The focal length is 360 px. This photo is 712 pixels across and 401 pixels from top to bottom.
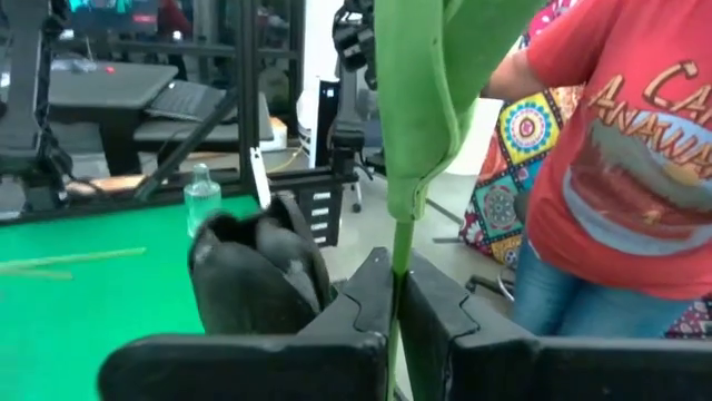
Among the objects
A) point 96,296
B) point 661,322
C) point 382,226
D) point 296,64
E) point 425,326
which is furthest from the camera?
point 296,64

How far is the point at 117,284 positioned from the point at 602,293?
93.5cm

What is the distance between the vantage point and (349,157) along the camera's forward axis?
0.904 m

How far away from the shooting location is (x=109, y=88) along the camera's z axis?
97.2 centimetres

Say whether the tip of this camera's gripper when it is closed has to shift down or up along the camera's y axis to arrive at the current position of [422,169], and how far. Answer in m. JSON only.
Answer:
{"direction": "up", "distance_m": 0.027}

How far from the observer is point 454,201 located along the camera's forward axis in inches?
107.02

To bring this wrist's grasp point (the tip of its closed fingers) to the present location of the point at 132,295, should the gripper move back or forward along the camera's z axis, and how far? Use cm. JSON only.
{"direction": "forward", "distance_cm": 39.4}

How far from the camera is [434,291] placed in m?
0.076

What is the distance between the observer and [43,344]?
420 millimetres

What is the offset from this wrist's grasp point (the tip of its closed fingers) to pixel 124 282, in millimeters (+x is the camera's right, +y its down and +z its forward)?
(-356, 96, 416)

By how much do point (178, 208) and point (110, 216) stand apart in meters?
0.116

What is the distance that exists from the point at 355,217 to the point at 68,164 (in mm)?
1864

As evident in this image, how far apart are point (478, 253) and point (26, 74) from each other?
6.568 ft

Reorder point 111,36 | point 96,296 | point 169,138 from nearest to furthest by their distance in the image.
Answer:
point 96,296
point 169,138
point 111,36

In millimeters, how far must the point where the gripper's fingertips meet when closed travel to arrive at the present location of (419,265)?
20

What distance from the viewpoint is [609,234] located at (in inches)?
28.12

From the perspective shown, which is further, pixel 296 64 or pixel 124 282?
pixel 296 64

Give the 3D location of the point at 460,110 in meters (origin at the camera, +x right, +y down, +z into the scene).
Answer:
(0.022, -0.020, 0.078)

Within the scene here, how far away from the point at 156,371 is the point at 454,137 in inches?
2.62

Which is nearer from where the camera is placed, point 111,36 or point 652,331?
point 652,331

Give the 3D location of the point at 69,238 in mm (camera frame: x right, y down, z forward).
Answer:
(-485, 58, 597)

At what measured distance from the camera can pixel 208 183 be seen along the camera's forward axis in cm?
63.5

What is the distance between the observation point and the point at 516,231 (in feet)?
6.010

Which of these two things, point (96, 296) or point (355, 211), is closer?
point (96, 296)

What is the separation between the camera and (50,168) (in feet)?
2.020

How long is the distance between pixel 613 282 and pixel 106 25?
145.1 centimetres

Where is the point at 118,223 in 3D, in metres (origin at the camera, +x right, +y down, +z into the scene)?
(-0.443, 0.035, 0.657)
